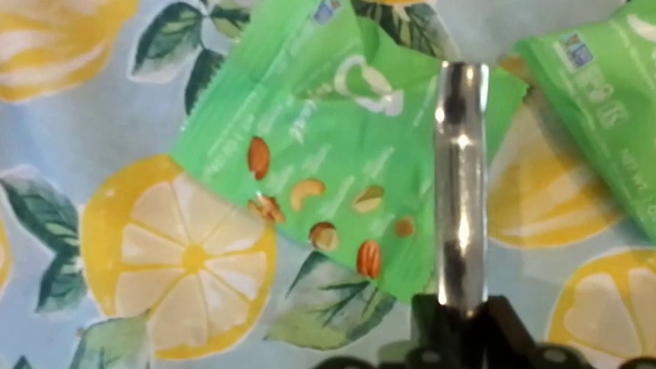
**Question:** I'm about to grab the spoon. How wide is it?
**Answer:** around 1.4 cm

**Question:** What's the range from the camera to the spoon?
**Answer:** around 15.6 cm

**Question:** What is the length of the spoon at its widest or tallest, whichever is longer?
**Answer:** around 7.3 cm

